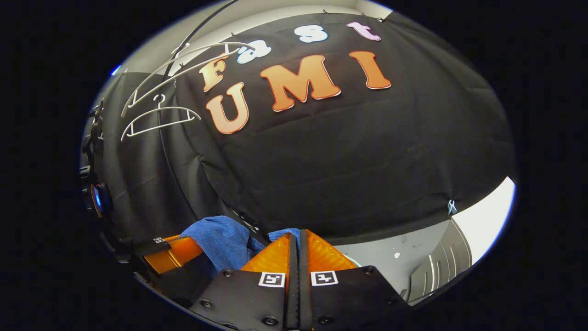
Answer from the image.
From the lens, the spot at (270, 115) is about 747 mm away.
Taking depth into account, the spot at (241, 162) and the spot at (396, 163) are 939 mm apart.
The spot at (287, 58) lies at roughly 621 mm from the camera.
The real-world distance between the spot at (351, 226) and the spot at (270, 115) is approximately 965 mm.
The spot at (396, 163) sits 698 mm from the camera.
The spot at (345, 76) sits 612 mm from the camera.
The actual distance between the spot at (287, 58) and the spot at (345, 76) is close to 355 mm.
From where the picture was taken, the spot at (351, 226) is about 903 mm away.
